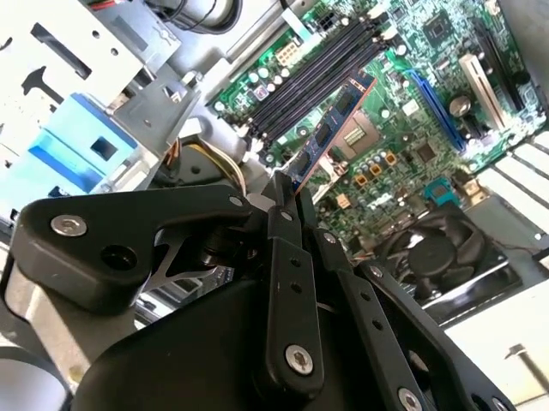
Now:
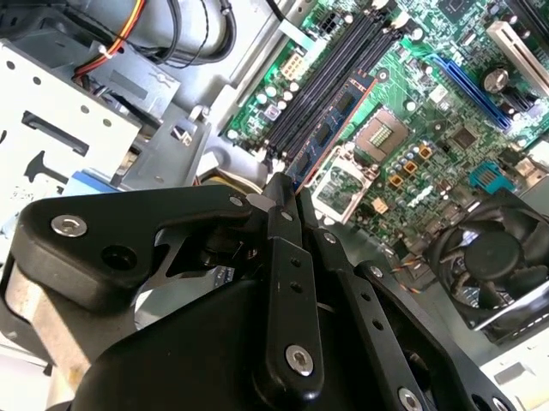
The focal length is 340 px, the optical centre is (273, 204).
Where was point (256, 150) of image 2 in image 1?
[239, 126]
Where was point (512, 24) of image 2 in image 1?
[480, 59]
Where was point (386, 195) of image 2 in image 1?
[350, 193]
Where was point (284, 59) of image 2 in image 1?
[280, 45]
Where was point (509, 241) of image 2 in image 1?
[447, 246]
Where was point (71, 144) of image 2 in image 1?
[74, 65]
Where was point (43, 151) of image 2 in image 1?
[44, 67]
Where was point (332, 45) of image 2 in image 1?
[326, 42]
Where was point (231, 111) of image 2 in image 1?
[222, 85]
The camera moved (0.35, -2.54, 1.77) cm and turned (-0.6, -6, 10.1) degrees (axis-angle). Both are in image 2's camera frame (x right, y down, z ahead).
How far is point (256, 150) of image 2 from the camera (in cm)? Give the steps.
In image 1: (239, 126)
Lens distortion: small
Corrected for the turn = (239, 126) rotated by (0.6, 6, -10.1) degrees = (261, 127)
Disparity in y = 127 - 150 = -23 px
Pixels from centre = 127 - 204 = -77 px
Depth = (focal length * move down - pixels from centre * move ahead) / disparity = (340 * (-2.54) - (-77) * 1.77) / (-23) = (-863.6 - (-136.29)) / (-23) = -727.31 / (-23) = 31.6 cm
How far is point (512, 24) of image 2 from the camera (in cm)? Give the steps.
In image 1: (480, 59)
Lens distortion: small
Corrected for the turn = (480, 59) rotated by (0.6, 6, -10.1) degrees = (501, 5)
Disparity in y = 5 - 24 = -19 px
Pixels from centre = 5 - 204 = -199 px
Depth = (focal length * move down - pixels from centre * move ahead) / disparity = (340 * (-2.54) - (-199) * 1.77) / (-19) = (-863.6 - (-352.23)) / (-19) = -511.37 / (-19) = 26.9 cm
